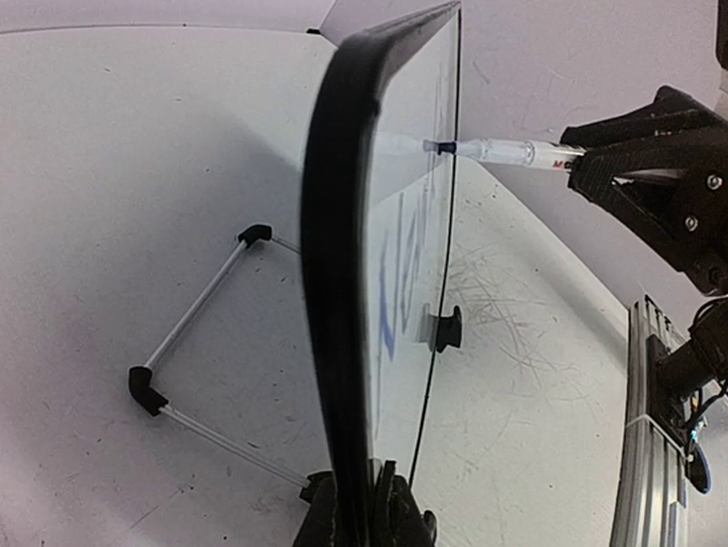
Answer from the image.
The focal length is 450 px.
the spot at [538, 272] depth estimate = 53.5 centimeters
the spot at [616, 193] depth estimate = 15.8 centimeters
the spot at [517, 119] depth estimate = 66.1 centimeters
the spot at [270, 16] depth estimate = 64.0 centimeters
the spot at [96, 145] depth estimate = 28.8 centimeters
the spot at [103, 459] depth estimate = 16.8 centimeters
